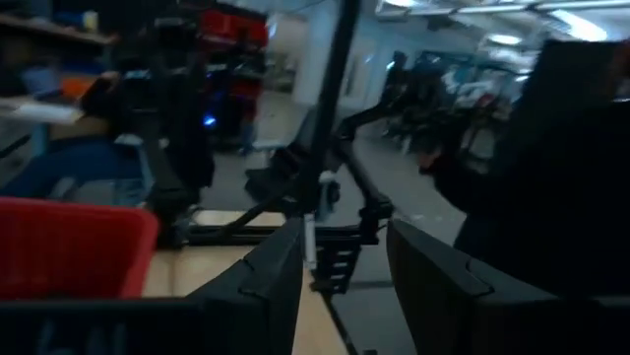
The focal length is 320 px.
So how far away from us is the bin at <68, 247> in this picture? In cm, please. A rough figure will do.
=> 55cm
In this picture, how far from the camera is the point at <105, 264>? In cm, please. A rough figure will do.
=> 58cm
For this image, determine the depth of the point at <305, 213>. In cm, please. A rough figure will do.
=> 90cm
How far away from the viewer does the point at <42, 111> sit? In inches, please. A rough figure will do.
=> 64in
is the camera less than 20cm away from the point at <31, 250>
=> No
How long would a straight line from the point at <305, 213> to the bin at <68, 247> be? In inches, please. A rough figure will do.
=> 21in
